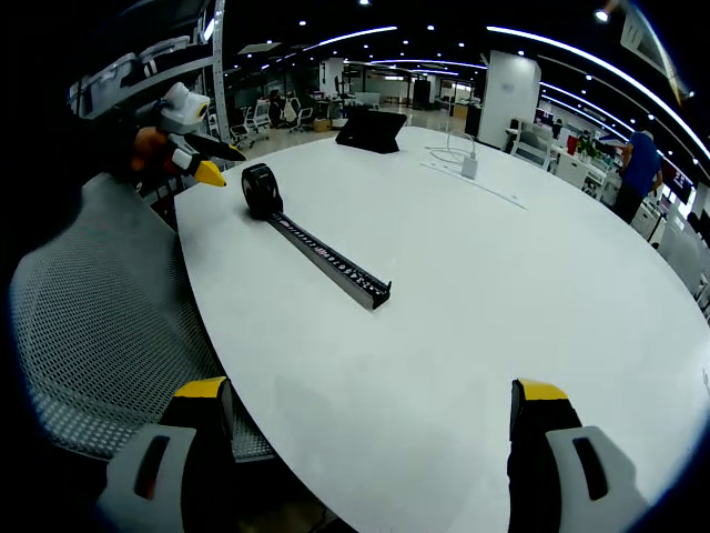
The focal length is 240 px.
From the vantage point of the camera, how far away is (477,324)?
22.4cm

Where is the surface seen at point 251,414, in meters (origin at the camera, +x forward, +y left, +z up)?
(0.155, 0.095, -0.119)

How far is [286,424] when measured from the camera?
0.154 metres

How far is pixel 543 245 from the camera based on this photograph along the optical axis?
13.08 inches

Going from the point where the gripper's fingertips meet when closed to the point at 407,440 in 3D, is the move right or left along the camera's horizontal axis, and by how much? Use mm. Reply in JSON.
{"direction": "right", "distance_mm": 30}

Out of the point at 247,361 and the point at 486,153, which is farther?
the point at 486,153

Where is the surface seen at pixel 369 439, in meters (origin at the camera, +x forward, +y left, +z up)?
(0.149, -0.004, -0.128)

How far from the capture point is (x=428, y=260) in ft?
0.972

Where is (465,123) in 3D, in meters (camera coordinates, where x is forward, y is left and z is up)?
(4.768, -2.595, 3.838)

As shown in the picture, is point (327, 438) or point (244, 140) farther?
point (244, 140)

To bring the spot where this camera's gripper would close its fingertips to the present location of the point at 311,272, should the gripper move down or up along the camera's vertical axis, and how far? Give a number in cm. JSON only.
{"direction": "up", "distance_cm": 6.2}

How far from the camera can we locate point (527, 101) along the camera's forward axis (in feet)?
10.626

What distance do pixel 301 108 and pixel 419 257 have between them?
4967 millimetres

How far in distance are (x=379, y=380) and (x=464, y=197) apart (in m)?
0.408

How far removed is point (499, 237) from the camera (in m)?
0.343

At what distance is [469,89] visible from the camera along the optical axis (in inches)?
164.04

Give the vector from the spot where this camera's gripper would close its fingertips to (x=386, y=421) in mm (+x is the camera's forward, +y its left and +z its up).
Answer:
(34, -14, -56)

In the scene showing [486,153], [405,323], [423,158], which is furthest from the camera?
[486,153]

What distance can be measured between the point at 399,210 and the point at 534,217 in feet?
1.025

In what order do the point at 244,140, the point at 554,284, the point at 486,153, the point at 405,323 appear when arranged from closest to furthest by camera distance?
the point at 405,323, the point at 554,284, the point at 486,153, the point at 244,140

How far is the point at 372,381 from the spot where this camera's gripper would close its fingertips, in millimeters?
67

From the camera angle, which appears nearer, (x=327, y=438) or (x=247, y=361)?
(x=327, y=438)

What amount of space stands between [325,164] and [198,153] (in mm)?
368

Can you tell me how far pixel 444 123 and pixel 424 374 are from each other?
5830 millimetres

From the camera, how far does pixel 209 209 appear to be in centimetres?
41.2

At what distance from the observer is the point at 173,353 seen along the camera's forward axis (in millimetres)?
168

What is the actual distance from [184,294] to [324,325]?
0.238 meters
